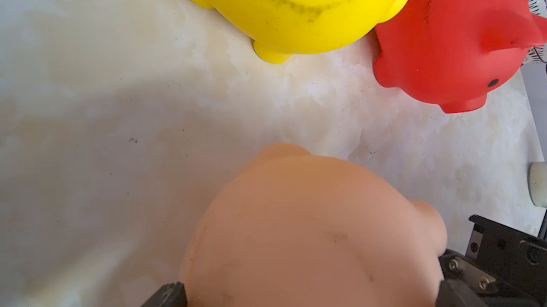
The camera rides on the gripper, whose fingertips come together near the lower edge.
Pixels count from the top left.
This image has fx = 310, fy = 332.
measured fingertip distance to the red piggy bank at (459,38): 176 mm
